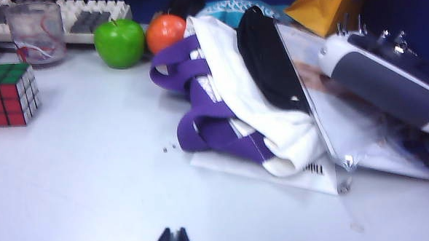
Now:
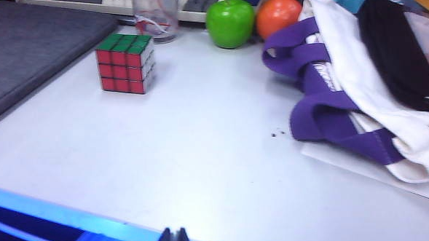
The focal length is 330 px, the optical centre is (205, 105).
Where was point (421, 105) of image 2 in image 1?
[288, 106]
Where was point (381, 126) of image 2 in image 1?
[254, 129]
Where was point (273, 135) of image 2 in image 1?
[165, 149]
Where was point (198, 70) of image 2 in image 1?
[89, 94]
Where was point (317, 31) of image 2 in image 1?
[199, 47]
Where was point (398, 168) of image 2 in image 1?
[272, 165]
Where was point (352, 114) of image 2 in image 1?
[232, 121]
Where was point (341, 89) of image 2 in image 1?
[221, 99]
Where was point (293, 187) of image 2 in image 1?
[183, 199]
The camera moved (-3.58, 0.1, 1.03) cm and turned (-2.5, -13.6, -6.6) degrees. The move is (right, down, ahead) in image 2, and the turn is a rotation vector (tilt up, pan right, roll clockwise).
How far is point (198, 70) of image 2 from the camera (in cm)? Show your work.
In image 1: (89, 94)
Lens distortion: small
Without the rotation = (89, 94) rotated by (2.5, 13.6, 6.6) degrees = (174, 72)
Parallax in x = 174 - 198 = -24 px
Pixels from centre = 174 - 205 = -31 px
Depth = (focal length · move right - pixels from centre · move ahead) / parallax = (330 · (-3.58) - (-31) · 1.03) / (-24) = (-1181.4 - (-31.93)) / (-24) = -1149.47 / (-24) = 47.9 cm
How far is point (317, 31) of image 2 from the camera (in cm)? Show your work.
In image 1: (199, 47)
Lens distortion: small
Without the rotation = (199, 47) rotated by (2.5, 13.6, 6.6) degrees = (287, 35)
Parallax in x = 287 - 317 = -30 px
Pixels from centre = 287 - 205 = 82 px
Depth = (focal length · move right - pixels from centre · move ahead) / parallax = (330 · (-3.58) - 82 · 1.03) / (-30) = (-1181.4 - 84.46) / (-30) = -1265.86 / (-30) = 42.2 cm
